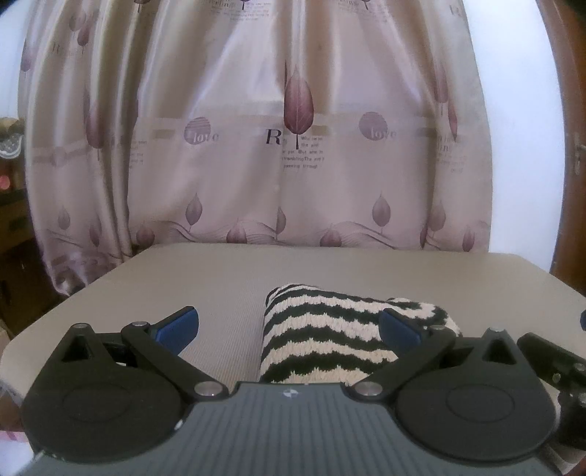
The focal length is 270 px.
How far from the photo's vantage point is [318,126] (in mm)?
634

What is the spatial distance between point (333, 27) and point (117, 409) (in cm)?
81.8

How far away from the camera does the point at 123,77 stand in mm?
564

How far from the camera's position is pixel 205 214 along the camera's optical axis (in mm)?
752

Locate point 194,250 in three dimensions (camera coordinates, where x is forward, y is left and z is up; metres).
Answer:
(0.700, 0.253, -0.022)

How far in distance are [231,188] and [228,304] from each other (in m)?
0.385

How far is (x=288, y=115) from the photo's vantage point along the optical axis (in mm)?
607

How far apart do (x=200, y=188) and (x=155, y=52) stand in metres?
0.425

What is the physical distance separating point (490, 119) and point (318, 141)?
0.557 m

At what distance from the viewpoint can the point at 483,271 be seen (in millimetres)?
560

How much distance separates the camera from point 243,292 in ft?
1.574

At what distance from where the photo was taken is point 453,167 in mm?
639

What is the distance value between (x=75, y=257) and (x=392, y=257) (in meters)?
1.072

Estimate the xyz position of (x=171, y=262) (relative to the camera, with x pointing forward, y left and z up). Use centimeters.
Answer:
(61.7, 28.4, -4.9)

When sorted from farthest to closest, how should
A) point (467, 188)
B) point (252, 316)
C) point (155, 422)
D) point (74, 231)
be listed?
1. point (74, 231)
2. point (467, 188)
3. point (252, 316)
4. point (155, 422)

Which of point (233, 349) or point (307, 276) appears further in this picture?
point (307, 276)

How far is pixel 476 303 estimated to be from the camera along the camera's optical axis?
0.415 m

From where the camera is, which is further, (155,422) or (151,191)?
(151,191)

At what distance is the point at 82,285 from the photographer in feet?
2.664

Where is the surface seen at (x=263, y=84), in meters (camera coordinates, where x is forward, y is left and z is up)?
(0.628, 0.069, 0.412)

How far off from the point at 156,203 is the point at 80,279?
0.505 m

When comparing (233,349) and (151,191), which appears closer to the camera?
(233,349)

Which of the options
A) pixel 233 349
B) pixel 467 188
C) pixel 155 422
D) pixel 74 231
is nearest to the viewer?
pixel 155 422
